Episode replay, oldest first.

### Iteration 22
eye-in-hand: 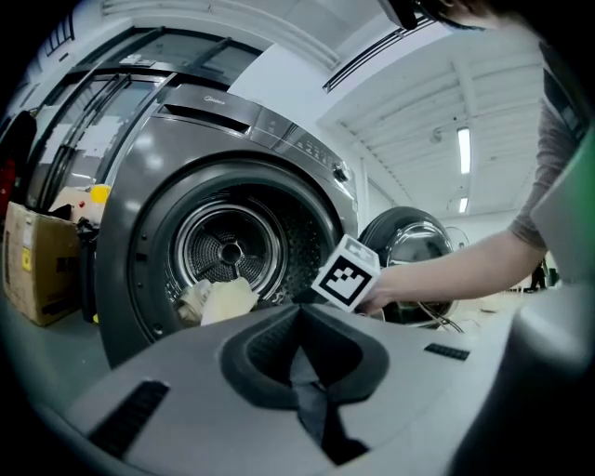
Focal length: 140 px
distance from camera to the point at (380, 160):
2.4 meters.
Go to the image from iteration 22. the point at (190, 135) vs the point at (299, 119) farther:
The point at (299, 119).

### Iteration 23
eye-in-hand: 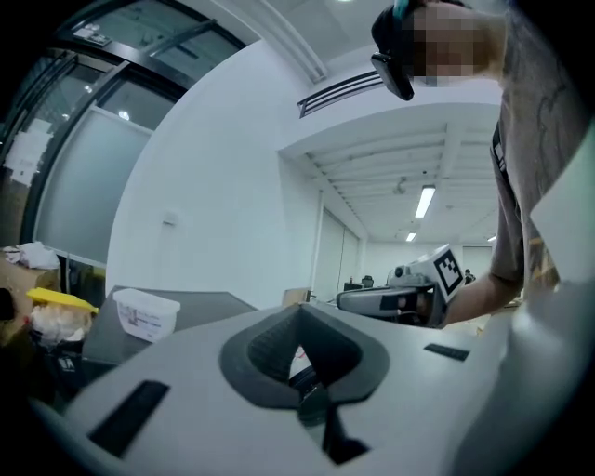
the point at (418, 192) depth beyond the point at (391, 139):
0.8 meters.
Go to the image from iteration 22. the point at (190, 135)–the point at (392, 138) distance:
2.9 meters.
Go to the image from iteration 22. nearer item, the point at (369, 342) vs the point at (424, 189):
The point at (369, 342).
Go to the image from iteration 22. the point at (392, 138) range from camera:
1.8 meters.
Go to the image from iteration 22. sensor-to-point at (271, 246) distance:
0.8 meters.
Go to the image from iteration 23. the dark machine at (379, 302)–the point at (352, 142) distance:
1.9 meters.
